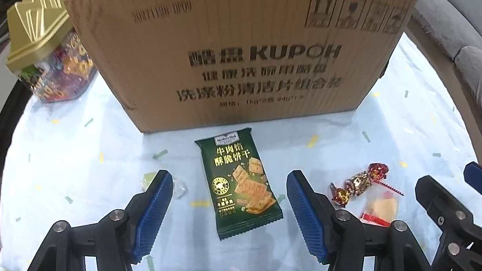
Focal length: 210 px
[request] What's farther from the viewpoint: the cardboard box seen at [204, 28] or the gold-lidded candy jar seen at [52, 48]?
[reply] the gold-lidded candy jar
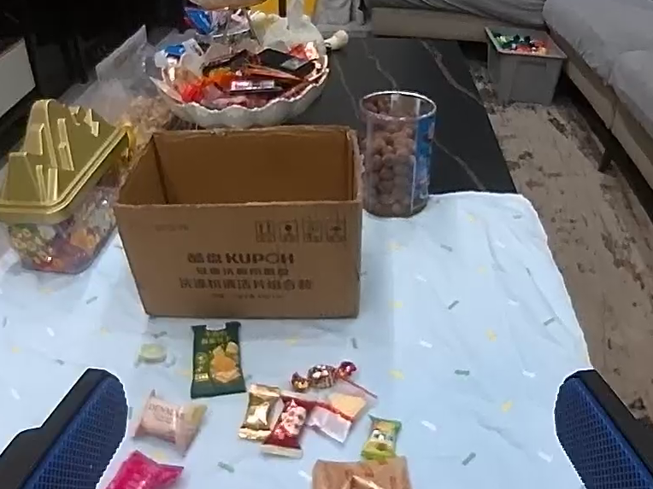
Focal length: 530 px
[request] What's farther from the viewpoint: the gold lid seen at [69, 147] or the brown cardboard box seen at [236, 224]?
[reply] the gold lid
